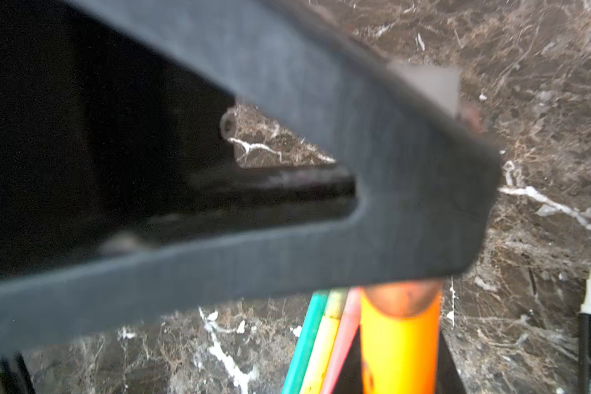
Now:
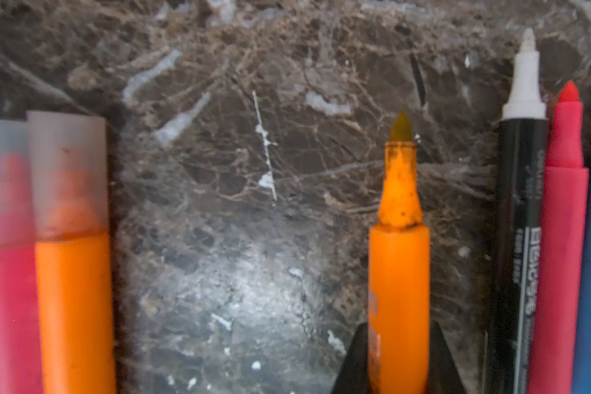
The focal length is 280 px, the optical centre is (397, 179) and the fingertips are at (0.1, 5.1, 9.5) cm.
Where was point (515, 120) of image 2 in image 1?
[586, 314]
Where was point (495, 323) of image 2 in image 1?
out of view
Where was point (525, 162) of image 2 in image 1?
out of view
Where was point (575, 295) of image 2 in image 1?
out of view
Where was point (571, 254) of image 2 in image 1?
out of view
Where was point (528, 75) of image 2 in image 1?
out of view
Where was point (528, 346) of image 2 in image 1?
out of view
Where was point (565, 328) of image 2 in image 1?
out of view
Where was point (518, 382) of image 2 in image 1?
out of view
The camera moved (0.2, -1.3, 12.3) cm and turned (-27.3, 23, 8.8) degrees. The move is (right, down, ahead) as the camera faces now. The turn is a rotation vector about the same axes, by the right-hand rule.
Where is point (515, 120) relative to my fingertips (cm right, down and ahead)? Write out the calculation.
Same point in image 1: (586, 314)
Lens distortion: small
With the camera's turn undone = (586, 314) rotated by (27.3, -23, -8.8) degrees = (448, 146)
Parallax in x = 448 - 515 = -67 px
Pixels from centre = 448 - 397 = 51 px
Depth = (focal length * move right - pixels from centre * move ahead) / parallax = (280 * 0.2 - 51 * 12.3) / (-67) = (56 - 627.3) / (-67) = -571.3 / (-67) = 8.5 cm
Right of the camera = (x - centre x) * depth / focal length = (515 - 397) * 8.5 / 280 = 3.6 cm
Down from the camera = (y - centre y) * depth / focal length = (120 - 179) * 8.5 / 280 = -1.8 cm
Offset = (right, down, depth) - fingertips = (3.6, -1.8, 8.5) - (0.1, 5.1, 9.5) = (3.5, -6.9, -1.0) cm
Between the fingers? no
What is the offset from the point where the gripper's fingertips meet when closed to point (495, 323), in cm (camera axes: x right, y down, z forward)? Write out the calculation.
Same point in image 1: out of view, so can't triangulate
Depth by eye ≈ 9.3 cm
Right of the camera ≈ 3.3 cm
Down from the camera ≈ 4.5 cm
Offset = (right, down, depth) - fingertips = (3.3, 4.5, 9.3) - (0.1, 5.1, 9.5) = (3.2, -0.6, -0.2) cm
Between the fingers? maybe
